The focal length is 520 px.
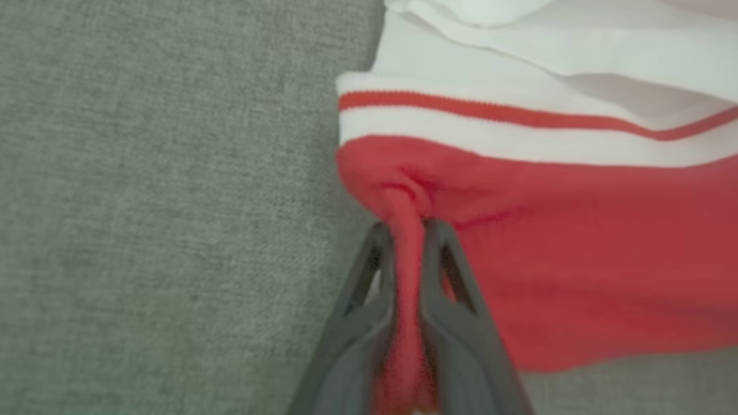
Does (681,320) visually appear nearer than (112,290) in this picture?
No

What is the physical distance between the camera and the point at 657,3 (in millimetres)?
144

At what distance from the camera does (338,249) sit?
11.6 centimetres

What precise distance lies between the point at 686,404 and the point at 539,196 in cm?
6.5

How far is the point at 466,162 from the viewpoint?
0.381 ft

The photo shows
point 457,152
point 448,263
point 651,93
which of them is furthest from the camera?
point 651,93

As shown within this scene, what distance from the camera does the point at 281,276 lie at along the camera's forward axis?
11.1 cm

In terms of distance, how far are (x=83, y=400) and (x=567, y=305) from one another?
0.103m

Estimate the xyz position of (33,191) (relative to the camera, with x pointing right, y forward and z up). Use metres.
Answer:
(-0.067, 0.107, 0.003)

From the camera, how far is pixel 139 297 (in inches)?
4.09

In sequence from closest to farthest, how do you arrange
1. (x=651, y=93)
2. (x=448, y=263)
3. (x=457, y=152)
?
(x=448, y=263) < (x=457, y=152) < (x=651, y=93)

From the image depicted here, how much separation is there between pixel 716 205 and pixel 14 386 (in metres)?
0.168

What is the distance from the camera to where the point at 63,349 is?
9.8 centimetres

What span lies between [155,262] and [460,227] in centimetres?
6.5

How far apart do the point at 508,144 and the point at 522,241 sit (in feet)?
0.076

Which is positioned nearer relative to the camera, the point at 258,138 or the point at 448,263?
the point at 448,263

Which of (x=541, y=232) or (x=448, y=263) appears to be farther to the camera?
(x=541, y=232)

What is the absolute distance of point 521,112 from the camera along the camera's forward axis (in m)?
0.127

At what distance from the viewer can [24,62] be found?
11.7 cm

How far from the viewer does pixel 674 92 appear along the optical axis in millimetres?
137

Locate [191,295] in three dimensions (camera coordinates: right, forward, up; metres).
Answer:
(-0.035, 0.106, -0.018)

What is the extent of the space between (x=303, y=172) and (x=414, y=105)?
0.098 feet

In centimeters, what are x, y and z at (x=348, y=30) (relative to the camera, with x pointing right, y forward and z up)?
(-0.5, 14.4, 4.8)
